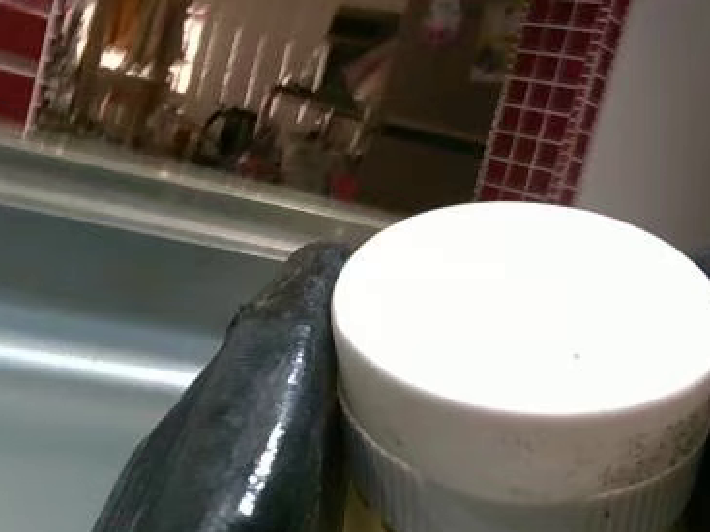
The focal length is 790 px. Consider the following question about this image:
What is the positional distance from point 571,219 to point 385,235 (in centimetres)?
2.1

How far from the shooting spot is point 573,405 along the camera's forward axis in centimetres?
5.9

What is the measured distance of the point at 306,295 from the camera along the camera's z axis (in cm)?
7.7

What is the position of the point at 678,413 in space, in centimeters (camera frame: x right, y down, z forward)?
(2.6, 1.2, 6.1)

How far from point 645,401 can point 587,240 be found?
0.025m

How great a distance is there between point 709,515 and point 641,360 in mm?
21

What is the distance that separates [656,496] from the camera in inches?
2.58

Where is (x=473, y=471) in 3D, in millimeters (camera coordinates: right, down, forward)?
(9, 16, 63)

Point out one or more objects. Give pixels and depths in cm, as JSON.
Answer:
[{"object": "bottle", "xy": [529, 366], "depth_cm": 6.3}]

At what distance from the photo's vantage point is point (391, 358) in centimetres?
6.5

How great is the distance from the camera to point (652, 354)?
6.4 cm

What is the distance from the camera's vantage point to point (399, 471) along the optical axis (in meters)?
0.067

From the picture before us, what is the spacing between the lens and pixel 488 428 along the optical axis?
0.060 m

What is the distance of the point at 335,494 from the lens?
2.76 inches
